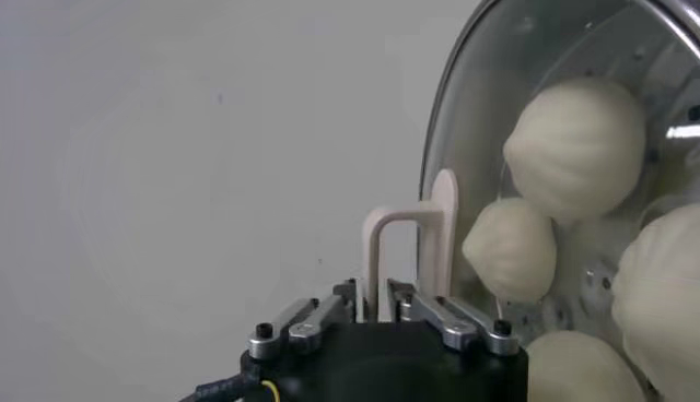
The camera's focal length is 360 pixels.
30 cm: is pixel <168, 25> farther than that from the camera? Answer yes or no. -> Yes.
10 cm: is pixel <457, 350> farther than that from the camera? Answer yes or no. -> Yes.
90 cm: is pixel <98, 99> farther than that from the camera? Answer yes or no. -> No.
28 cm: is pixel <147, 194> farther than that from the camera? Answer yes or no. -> Yes.
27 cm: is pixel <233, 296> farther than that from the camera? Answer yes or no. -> Yes.
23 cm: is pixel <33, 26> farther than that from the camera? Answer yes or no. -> Yes.
